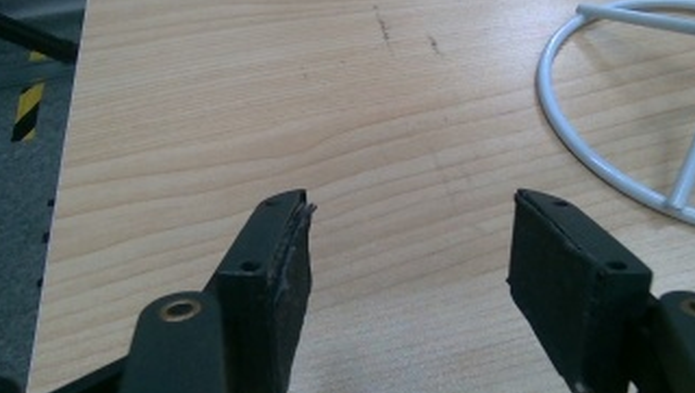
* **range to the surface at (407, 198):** 0.174 m
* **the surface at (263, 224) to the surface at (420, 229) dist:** 0.088 m
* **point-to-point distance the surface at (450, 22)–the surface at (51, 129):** 1.216 m
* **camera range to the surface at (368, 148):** 0.190 m
